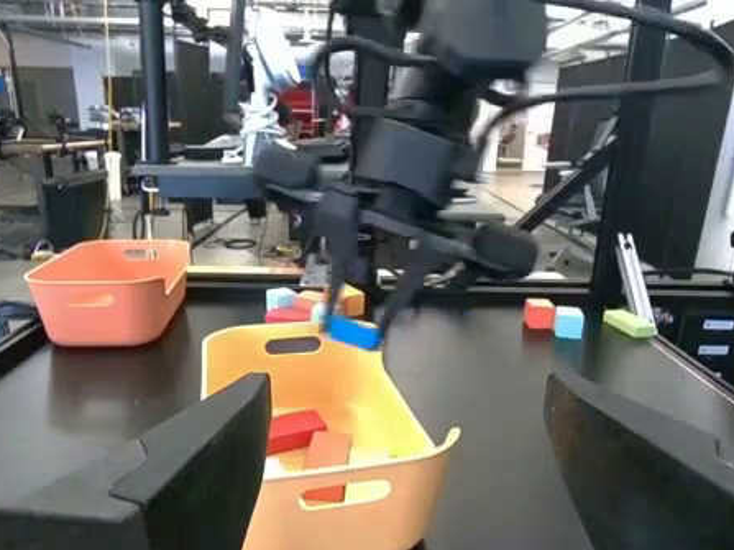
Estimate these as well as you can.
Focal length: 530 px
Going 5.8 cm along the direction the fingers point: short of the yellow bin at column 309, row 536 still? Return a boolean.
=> true
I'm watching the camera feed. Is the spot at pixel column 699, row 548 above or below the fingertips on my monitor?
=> In the shot, the spot at pixel column 699, row 548 is below the fingertips.
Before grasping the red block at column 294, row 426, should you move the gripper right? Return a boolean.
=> false
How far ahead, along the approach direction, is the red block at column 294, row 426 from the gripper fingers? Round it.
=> Measured along the approach axis, the fingertips are short of the red block at column 294, row 426 by 10 in.
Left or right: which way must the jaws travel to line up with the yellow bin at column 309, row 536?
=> The lateral correction needed for the yellow bin at column 309, row 536 is to the left.
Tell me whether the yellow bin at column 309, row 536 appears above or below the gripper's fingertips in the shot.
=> In the shot, the yellow bin at column 309, row 536 is below the gripper's fingertips.
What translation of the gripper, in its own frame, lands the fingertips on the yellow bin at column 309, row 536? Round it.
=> The fingertips will meet the yellow bin at column 309, row 536 after a gripper-frame move of 1 in left, 6 in down and 5 in forward.
